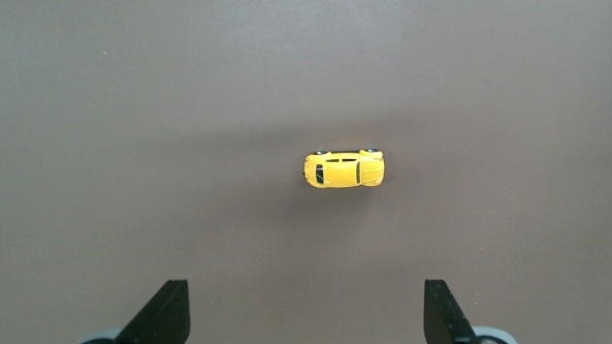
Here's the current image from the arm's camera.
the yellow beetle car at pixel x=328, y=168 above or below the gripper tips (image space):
Above.
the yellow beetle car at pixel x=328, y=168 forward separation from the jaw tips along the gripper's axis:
0.348 metres.
